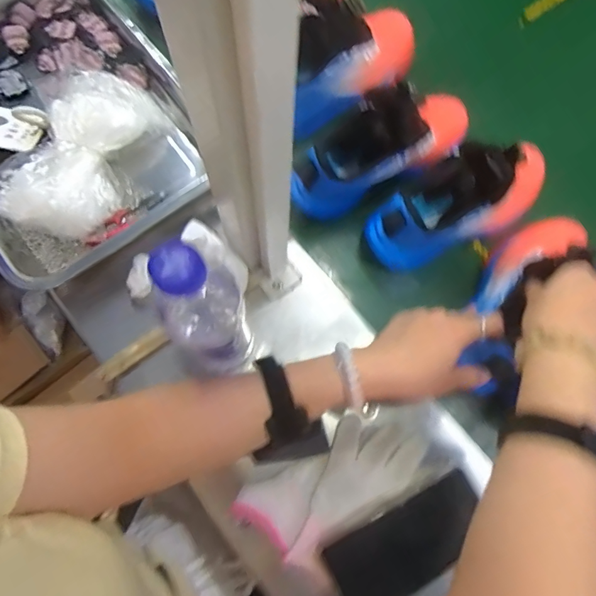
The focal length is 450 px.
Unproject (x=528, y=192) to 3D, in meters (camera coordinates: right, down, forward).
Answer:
(0.261, -0.119, 0.507)

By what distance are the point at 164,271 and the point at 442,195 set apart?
0.352 m

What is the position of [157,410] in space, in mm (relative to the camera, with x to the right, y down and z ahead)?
(-113, 91, 361)

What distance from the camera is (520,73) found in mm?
613

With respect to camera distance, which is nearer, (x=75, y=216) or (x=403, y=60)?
(x=75, y=216)

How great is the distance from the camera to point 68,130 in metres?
0.460

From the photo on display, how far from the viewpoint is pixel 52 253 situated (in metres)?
0.471

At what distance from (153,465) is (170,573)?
6.71 inches

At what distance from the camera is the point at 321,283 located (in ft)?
1.600

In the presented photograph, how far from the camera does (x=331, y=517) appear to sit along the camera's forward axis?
0.406m

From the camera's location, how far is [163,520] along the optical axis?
482 millimetres

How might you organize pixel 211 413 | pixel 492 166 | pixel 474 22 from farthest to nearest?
pixel 474 22
pixel 492 166
pixel 211 413

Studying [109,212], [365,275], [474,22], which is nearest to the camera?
[109,212]

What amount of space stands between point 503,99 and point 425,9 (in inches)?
13.91

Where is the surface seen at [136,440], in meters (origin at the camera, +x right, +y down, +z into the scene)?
(-0.128, 0.113, 0.354)

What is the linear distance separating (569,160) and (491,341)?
0.393m

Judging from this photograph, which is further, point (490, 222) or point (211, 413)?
point (490, 222)

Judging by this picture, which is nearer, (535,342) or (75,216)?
(535,342)

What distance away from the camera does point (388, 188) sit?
1.628 ft

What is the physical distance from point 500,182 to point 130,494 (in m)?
0.431

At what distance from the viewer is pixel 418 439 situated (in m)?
0.433

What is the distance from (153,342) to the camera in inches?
17.56

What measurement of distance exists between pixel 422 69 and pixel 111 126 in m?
0.704
